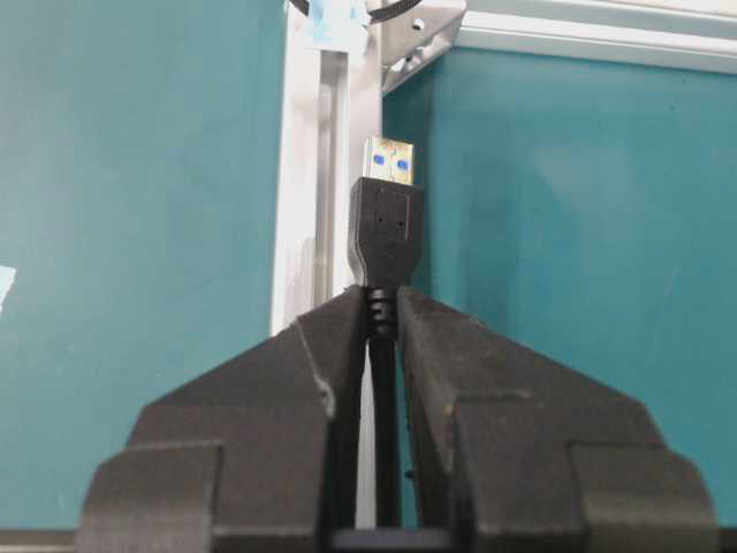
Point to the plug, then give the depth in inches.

(388, 225), 7 in

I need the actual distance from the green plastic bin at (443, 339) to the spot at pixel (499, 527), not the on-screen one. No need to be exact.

not found

